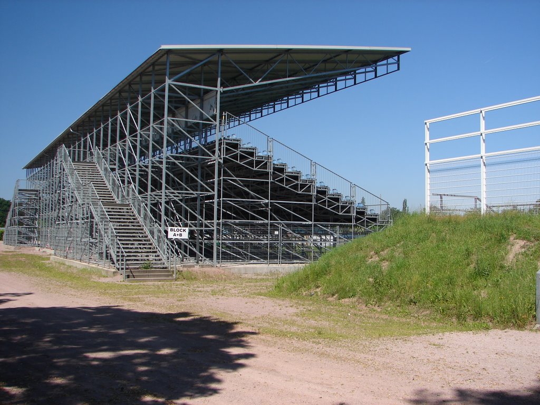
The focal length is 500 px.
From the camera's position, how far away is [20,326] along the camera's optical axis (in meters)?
10.4

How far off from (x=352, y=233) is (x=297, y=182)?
17.4 feet

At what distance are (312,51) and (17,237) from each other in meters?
41.8

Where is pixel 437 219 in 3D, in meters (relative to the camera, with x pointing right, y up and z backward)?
(5.55, -0.57, -16.44)

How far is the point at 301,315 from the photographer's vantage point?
40.2ft

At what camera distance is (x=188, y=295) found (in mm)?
16188

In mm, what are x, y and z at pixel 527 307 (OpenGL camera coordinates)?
(5172, -2102, -9984)

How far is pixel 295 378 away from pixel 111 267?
18.1 metres

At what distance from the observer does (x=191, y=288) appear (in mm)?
18453

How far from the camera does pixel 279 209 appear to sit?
109 feet

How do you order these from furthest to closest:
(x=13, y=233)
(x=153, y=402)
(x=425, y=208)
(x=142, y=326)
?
1. (x=13, y=233)
2. (x=425, y=208)
3. (x=142, y=326)
4. (x=153, y=402)

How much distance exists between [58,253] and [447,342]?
29.3 m

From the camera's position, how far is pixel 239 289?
18.4 metres

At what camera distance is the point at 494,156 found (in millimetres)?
14859

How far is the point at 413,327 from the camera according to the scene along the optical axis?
10.8 m

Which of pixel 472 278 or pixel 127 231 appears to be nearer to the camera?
pixel 472 278

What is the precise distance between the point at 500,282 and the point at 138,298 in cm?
1029

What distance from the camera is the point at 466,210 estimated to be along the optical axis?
15766 mm

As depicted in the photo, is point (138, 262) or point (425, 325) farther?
point (138, 262)

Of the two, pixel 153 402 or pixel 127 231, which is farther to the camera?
pixel 127 231

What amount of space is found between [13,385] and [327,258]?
12.1 metres

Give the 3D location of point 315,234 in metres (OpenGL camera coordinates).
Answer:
(2.84, -2.05, -31.38)

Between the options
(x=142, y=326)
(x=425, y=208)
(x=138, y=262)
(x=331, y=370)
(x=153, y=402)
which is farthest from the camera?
(x=138, y=262)
